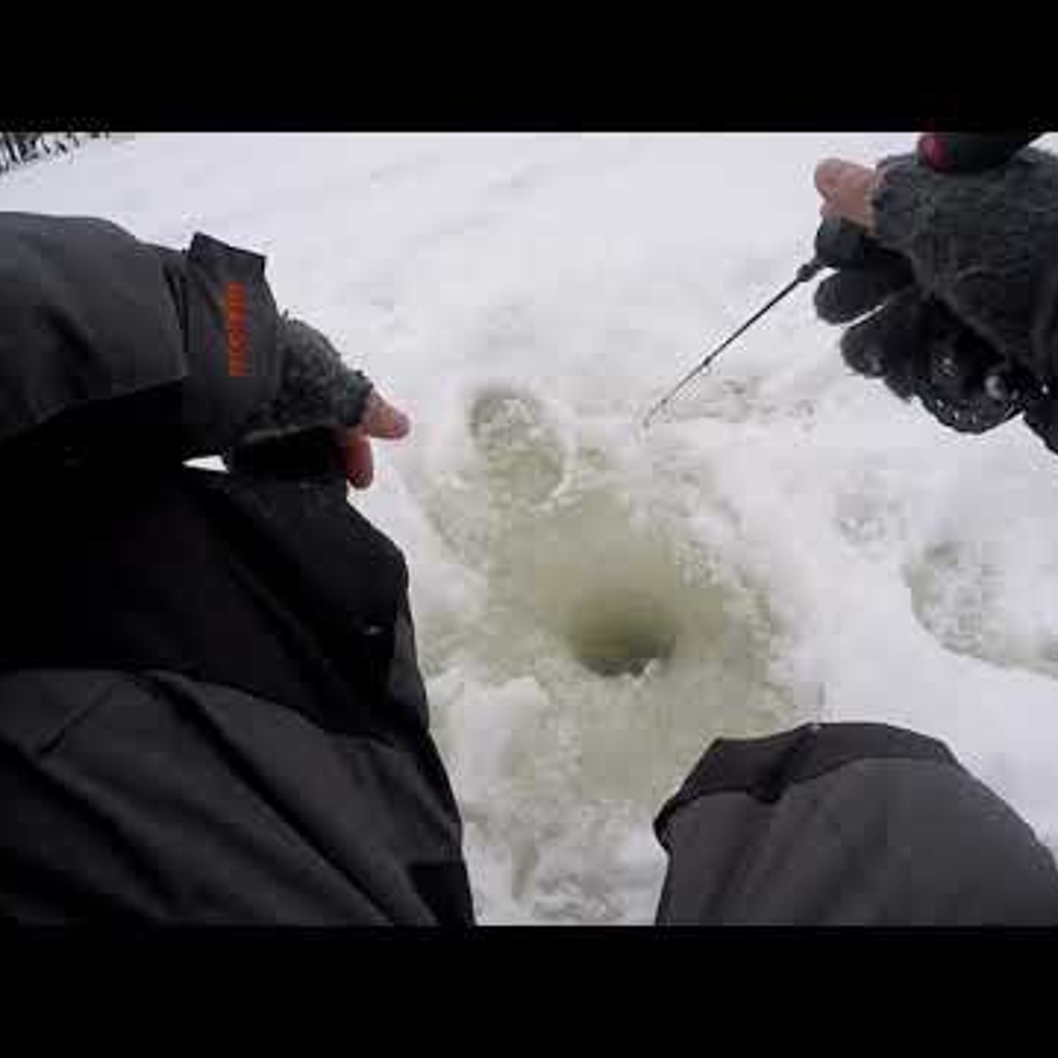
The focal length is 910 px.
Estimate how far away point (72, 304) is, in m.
0.508
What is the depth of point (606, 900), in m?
0.795
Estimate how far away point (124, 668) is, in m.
0.487
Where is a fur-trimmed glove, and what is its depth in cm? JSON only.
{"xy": [304, 409], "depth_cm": 69.8}
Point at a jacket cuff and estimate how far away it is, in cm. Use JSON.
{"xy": [227, 342], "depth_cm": 59.6}
